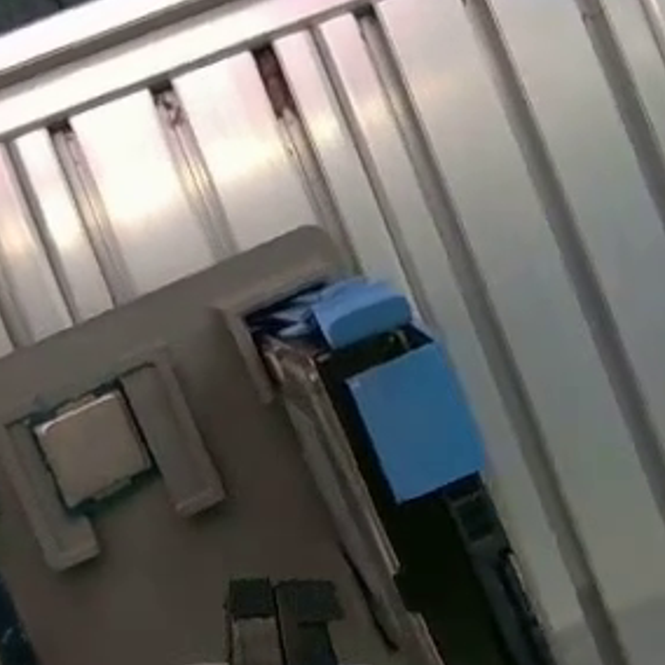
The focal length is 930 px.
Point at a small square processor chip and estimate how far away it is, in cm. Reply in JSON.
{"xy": [94, 448], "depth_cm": 31.9}
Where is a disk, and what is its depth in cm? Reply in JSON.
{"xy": [375, 396], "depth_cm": 17.9}
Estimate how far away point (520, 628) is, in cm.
18.4
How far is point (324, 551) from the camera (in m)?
0.326
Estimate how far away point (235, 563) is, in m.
0.326
